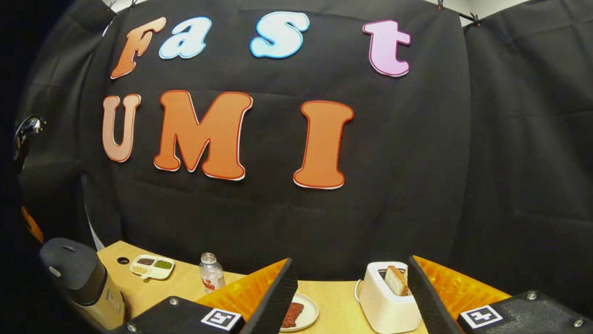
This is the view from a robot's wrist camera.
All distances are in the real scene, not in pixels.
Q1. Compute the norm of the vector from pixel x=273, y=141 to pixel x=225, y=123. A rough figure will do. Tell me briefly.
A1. My estimate is 18 cm.

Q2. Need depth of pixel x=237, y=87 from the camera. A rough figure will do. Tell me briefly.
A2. It's 72 cm away.

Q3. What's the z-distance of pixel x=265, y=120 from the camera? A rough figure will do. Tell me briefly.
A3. About 72 cm from the camera.

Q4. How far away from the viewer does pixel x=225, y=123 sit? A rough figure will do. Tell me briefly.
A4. 72 cm, roughly.

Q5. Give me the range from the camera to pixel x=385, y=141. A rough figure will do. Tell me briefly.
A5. 72 cm or so.

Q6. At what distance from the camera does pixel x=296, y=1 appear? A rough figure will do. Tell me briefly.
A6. 69 cm or so.

